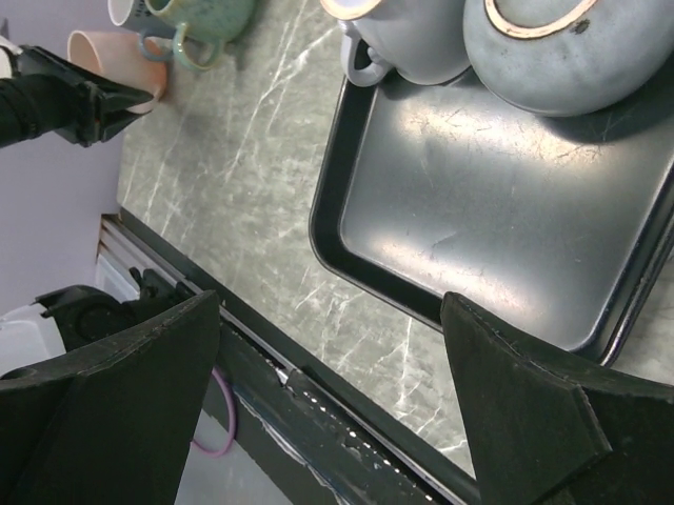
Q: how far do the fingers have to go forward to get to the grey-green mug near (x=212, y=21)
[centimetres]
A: 35.5 cm.
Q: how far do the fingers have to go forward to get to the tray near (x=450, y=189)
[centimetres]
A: 14.4 cm.
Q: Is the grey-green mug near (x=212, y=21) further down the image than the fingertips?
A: No.
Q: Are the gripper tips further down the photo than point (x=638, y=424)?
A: No.
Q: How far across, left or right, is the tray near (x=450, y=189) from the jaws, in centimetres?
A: Best guess: 8.0 cm right.
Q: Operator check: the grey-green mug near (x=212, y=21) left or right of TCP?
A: Left!
